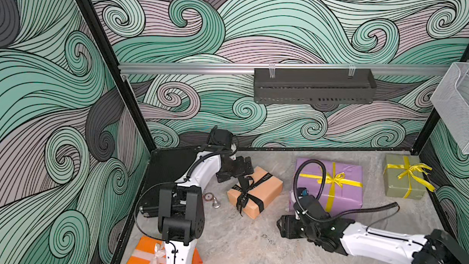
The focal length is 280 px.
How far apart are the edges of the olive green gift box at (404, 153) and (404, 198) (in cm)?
19.0
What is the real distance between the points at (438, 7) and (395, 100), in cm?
33.2
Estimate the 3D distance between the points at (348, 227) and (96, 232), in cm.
78.4
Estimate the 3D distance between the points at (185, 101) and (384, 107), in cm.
79.1
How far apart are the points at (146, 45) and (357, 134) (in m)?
0.890
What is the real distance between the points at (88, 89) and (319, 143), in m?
0.885
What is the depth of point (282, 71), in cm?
97.0
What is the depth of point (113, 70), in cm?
95.9
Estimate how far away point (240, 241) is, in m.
0.958
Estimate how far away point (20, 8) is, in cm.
62.4
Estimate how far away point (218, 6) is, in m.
0.837
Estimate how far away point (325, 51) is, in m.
0.946
